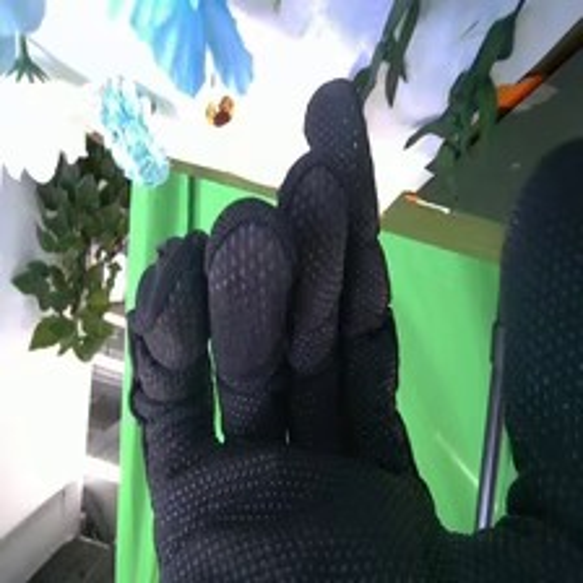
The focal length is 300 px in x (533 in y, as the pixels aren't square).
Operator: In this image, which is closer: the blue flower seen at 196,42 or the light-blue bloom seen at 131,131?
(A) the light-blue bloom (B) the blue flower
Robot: (B)
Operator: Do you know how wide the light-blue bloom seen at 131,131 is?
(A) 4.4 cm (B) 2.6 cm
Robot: (B)
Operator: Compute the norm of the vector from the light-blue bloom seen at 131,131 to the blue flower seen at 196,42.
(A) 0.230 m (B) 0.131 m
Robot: (B)
